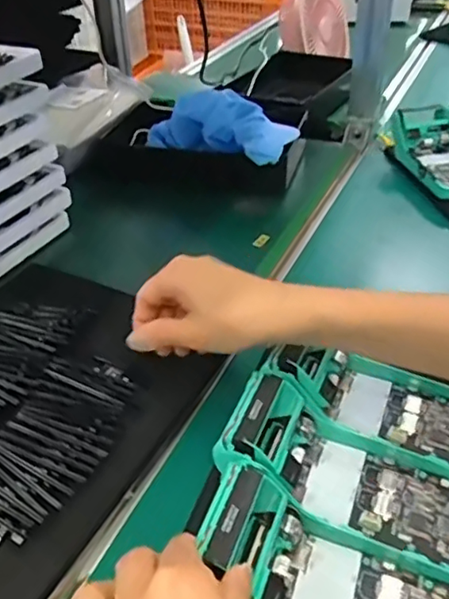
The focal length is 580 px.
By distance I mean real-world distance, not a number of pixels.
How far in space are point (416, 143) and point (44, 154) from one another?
0.491 m

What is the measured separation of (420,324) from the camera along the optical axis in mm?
368

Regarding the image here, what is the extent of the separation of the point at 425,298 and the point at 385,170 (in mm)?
481

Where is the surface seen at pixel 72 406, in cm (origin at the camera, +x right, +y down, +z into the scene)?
(-11.1, 7.8, 42.8)

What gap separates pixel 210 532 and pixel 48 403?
17.4 cm

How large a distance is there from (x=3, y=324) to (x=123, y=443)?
0.597ft

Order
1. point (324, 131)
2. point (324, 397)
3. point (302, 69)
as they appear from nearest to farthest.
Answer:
point (324, 397)
point (324, 131)
point (302, 69)

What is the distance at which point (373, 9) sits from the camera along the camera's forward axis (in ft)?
2.684

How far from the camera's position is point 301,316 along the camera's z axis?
380 mm

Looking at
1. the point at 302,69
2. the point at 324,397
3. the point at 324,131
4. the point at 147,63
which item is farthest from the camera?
the point at 147,63

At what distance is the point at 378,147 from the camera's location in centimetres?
88.4

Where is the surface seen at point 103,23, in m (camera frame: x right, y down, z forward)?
(-0.208, -0.475, 0.981)

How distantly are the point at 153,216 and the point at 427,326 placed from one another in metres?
0.481

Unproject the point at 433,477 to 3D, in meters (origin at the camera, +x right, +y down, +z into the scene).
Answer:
(0.140, 0.119, 0.401)

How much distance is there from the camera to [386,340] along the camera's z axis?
377 mm

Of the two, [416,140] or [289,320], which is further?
[416,140]

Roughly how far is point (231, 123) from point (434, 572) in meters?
0.525

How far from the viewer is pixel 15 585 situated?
1.094ft

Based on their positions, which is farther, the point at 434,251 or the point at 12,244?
the point at 434,251

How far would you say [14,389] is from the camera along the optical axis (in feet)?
1.450

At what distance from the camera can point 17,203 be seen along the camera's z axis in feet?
1.984

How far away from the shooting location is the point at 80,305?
53.5cm

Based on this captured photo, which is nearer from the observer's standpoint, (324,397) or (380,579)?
(380,579)
